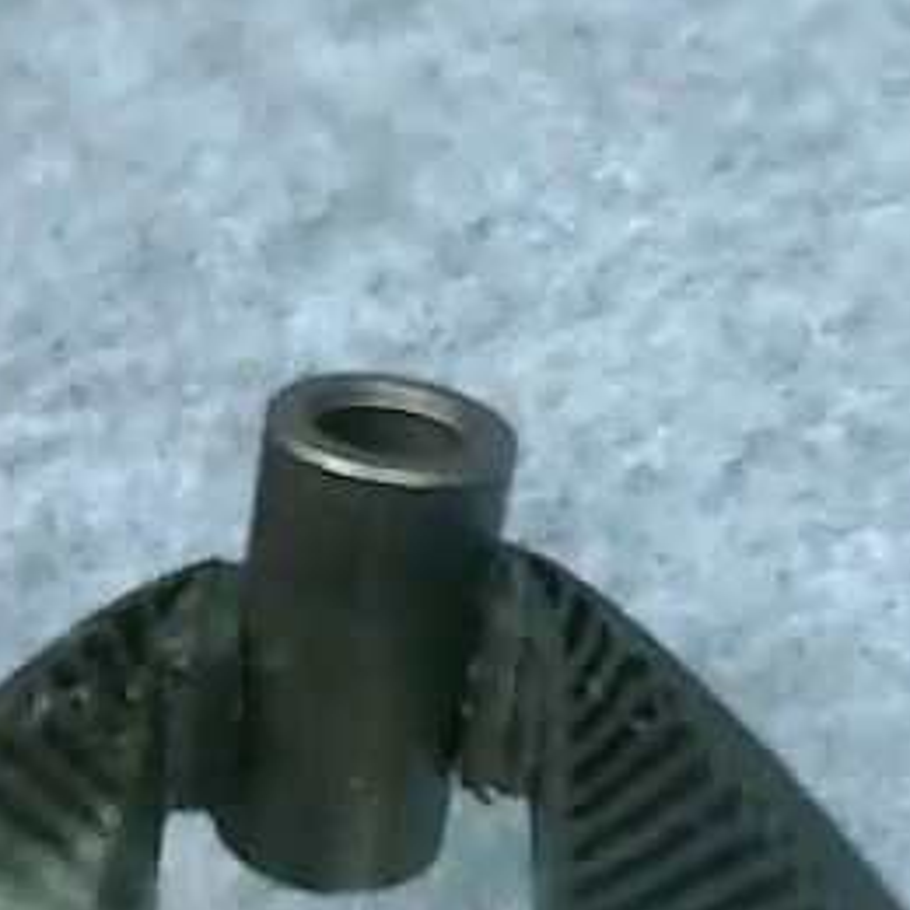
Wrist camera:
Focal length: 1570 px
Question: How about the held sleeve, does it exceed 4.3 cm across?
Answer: No.

